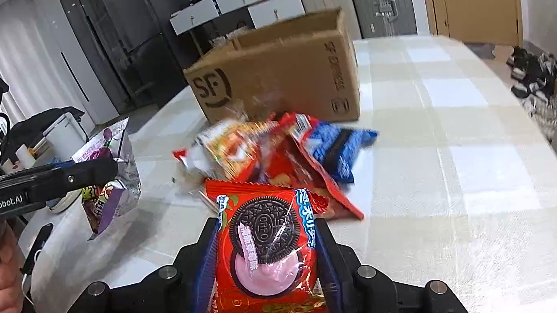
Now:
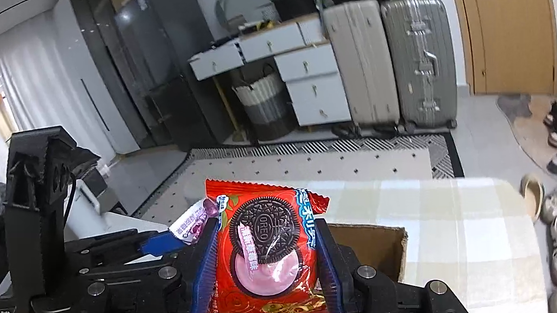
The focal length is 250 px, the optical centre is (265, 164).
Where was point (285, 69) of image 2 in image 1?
[257, 17]
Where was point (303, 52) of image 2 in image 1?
[274, 1]
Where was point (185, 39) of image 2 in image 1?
[165, 4]
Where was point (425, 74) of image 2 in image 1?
[385, 15]
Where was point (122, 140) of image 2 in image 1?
[102, 110]
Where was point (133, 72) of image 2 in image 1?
[114, 38]
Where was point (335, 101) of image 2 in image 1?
hidden
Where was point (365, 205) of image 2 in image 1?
hidden
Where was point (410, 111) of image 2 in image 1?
hidden
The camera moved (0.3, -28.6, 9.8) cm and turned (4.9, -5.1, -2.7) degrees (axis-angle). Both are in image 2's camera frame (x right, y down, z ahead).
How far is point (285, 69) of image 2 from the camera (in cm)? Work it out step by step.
Same point in image 1: (257, 17)
Lens distortion: too large to triangulate
Depth by eye ≈ 157.1 cm
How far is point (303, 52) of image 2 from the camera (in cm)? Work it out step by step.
Same point in image 1: (274, 1)
Lens distortion: too large to triangulate
Depth by eye ≈ 143.8 cm
